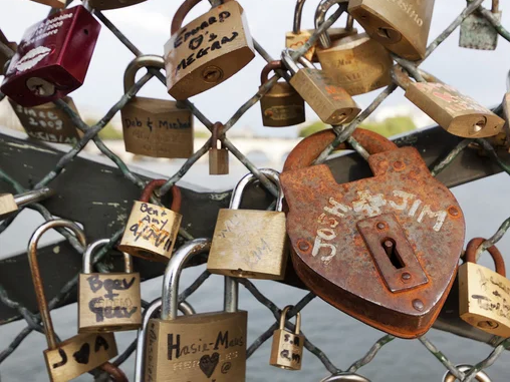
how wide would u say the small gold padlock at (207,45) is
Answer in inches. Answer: approximately 1.6 in
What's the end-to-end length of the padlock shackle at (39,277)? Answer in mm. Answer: approximately 70 mm
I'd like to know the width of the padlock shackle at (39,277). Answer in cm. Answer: approximately 3.2 cm
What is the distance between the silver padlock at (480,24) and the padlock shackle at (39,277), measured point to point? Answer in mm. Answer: approximately 272 mm
